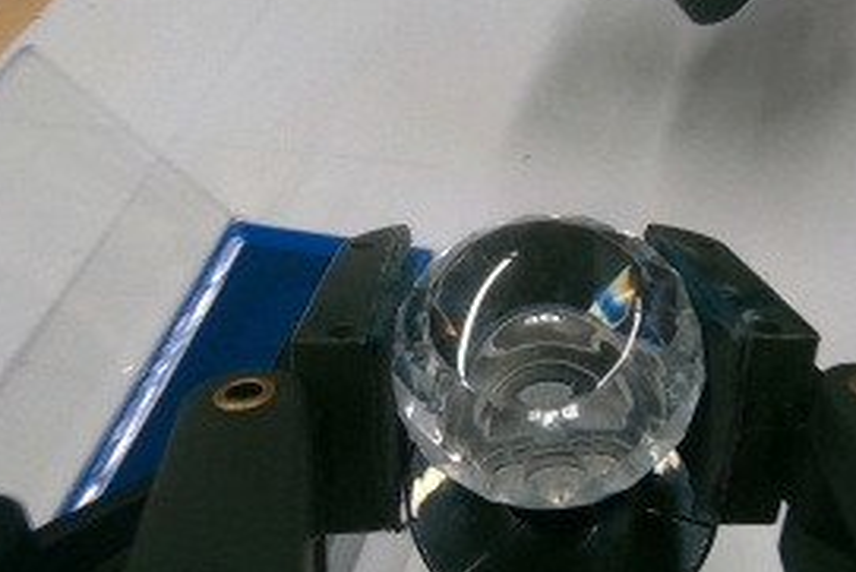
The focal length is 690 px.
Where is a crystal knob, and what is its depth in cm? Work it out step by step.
Pixel: (544, 368)
Edges: (548, 219), (548, 507)
Span in the image = 507 - 219 = 288 px
Real span ≈ 4.1 cm
Distance from the camera = focal length × real span / span in the image = 690 × 4.1 / 288 = 9.8 cm
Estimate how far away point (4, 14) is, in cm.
43.4
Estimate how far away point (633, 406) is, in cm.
8.7
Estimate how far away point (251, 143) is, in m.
0.304
